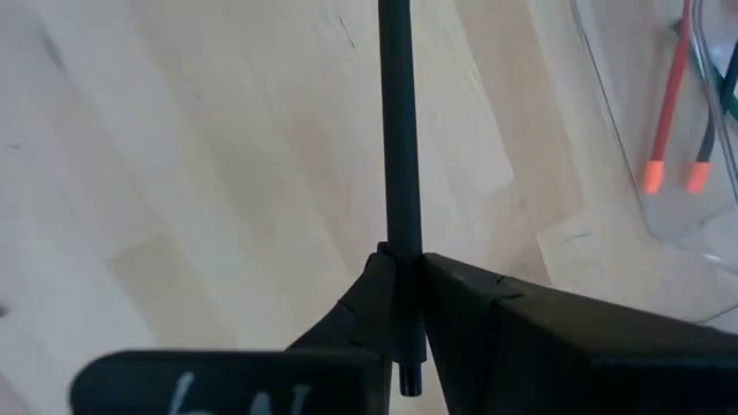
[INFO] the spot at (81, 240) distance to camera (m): 0.242
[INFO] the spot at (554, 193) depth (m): 0.288
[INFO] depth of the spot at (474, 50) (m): 0.257
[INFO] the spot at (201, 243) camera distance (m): 0.254
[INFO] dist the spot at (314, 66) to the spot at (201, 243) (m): 0.140
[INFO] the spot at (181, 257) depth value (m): 0.254
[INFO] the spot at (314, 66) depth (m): 0.242
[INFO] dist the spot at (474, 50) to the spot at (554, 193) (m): 0.123
